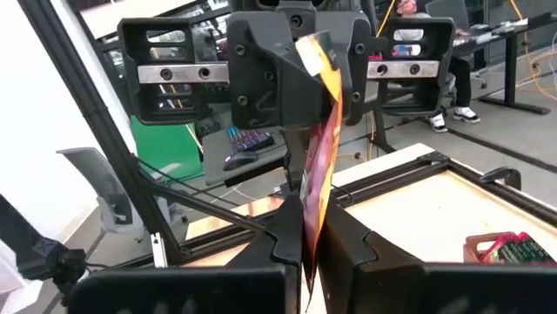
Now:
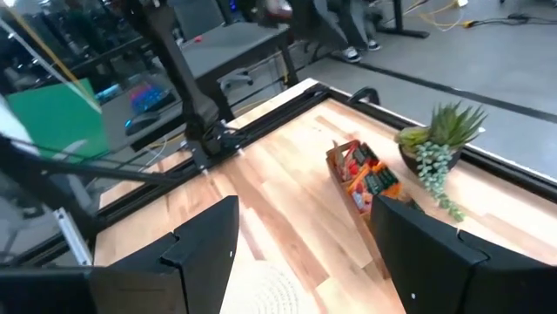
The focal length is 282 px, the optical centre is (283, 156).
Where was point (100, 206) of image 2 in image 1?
[187, 236]
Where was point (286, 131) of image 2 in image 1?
[396, 199]
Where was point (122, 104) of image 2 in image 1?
[221, 138]
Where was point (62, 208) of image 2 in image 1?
[158, 233]
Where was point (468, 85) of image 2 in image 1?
out of view
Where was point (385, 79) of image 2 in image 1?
[491, 154]
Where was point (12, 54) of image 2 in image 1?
hidden
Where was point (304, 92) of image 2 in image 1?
[417, 158]
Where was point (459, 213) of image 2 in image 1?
out of view
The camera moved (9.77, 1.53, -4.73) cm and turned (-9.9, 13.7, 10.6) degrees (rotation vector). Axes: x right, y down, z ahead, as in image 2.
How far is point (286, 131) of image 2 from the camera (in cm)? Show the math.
Same point in image 1: (396, 199)
Lens distortion: small
Corrected for the turn = (396, 199) rotated by (9.9, -13.7, -10.6) degrees = (324, 135)
Disparity in x = 324 - 286 = 38 px
Pixels from centre = 324 - 283 = 41 px
Depth = (focal length * move right - pixels from centre * move ahead) / disparity = (282 * 9.77 - 41 * (-4.73)) / 38 = (2755.14 - (-193.93)) / 38 = 2949.07 / 38 = 77.6 cm
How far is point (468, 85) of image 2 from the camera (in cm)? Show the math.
Same point in image 1: out of view, so can't triangulate
Depth by eye: about 207.5 cm
